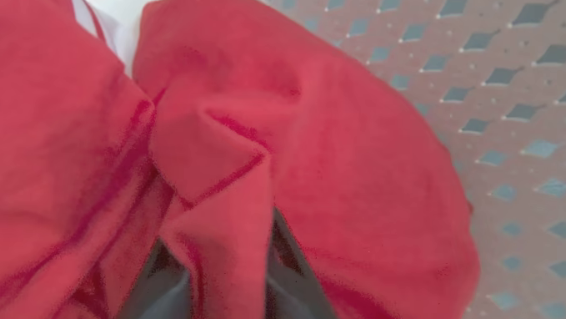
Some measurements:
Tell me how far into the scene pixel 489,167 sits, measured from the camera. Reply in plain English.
The distance between the lens and pixel 489,167 is 14.0 centimetres.
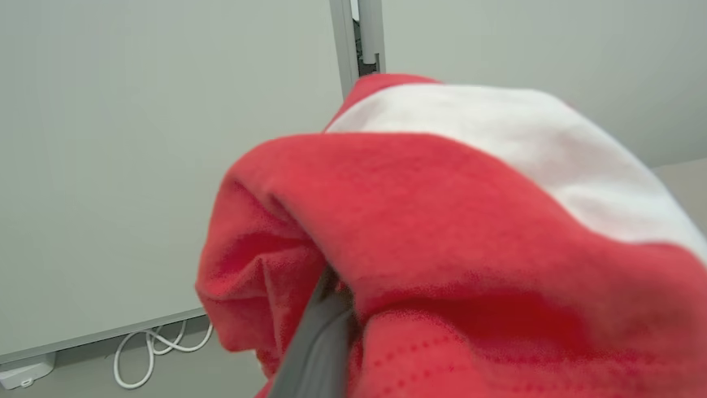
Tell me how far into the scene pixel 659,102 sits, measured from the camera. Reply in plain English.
The distance between the lens and pixel 659,102 is 78.8 centimetres.
